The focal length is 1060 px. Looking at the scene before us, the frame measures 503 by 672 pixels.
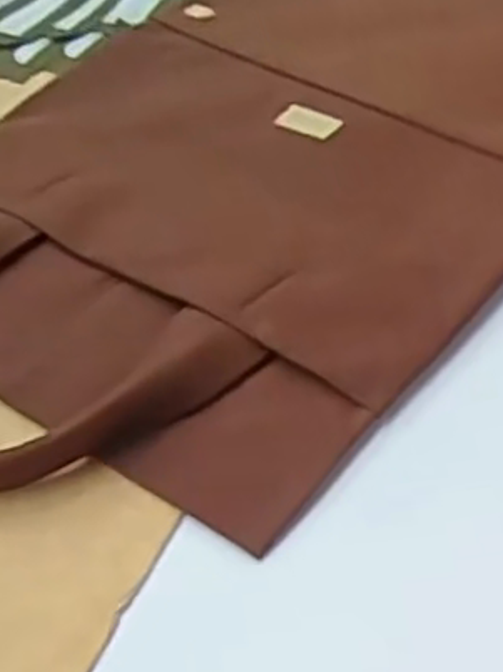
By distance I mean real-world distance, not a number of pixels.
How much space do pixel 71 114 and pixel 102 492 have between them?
20.8 cm

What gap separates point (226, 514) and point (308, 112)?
0.678 feet

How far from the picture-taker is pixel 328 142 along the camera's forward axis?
445mm

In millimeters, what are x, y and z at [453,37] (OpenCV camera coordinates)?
(97, -141, 521)

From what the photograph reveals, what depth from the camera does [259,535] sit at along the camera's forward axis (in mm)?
309

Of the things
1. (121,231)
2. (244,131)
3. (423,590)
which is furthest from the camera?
(244,131)

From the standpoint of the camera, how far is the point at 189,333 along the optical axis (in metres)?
0.359

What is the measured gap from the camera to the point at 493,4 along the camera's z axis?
1.762 ft

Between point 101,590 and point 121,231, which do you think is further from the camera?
point 121,231

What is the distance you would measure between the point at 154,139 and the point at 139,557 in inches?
8.31

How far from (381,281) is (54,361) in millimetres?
118

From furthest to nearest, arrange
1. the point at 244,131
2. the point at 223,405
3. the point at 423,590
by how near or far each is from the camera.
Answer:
the point at 244,131 > the point at 223,405 > the point at 423,590

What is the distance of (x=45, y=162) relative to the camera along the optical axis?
17.54 inches

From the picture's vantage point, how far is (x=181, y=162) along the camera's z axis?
0.448 meters

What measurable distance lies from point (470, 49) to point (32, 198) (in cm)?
22.2

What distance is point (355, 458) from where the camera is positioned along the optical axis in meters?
0.325

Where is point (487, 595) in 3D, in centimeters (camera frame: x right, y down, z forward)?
(6.6, 7.3, 28.7)

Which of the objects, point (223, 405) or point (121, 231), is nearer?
point (223, 405)

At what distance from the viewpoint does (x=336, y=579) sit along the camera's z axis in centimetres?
29.6

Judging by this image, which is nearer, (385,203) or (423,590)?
(423,590)

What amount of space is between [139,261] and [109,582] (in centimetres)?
13.3

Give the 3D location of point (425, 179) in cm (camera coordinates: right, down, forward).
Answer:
(6.9, -6.1, 42.3)

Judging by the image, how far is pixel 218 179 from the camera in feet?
1.433
